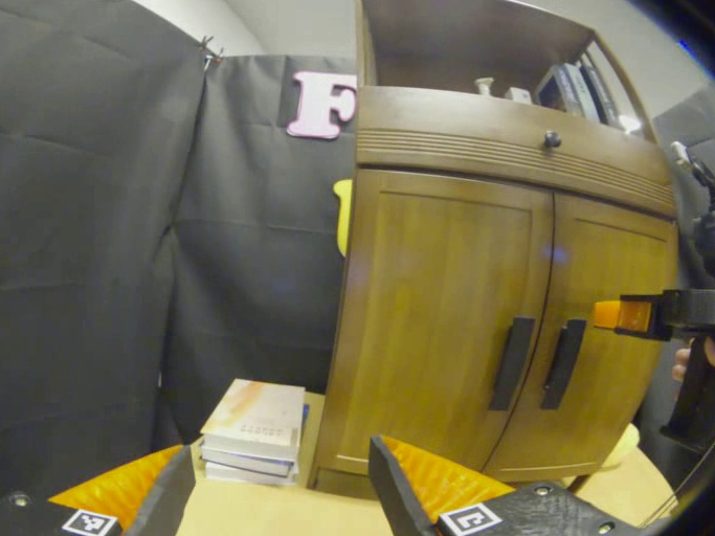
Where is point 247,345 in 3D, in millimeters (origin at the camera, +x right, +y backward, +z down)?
(-342, -986, 284)

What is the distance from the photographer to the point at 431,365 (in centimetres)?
47.0

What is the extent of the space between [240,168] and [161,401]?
95.7 centimetres

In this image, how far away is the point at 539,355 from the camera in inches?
17.75

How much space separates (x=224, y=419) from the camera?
1.807 feet

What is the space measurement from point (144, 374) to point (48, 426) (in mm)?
352

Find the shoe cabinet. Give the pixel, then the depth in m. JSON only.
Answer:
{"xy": [498, 309], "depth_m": 0.456}

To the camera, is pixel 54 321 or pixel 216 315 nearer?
pixel 54 321

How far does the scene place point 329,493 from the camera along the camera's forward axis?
0.54 metres

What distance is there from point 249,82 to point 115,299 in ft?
3.33

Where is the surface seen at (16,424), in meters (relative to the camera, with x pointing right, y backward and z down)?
(-0.731, -0.354, 0.410)

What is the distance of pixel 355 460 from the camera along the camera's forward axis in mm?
495

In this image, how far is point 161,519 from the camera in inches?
2.87

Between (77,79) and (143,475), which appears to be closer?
(143,475)

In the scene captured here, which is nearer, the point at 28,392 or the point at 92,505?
the point at 92,505

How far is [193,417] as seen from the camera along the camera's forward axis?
93.8 cm

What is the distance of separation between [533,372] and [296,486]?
0.52m

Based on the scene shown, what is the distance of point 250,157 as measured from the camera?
1033 mm
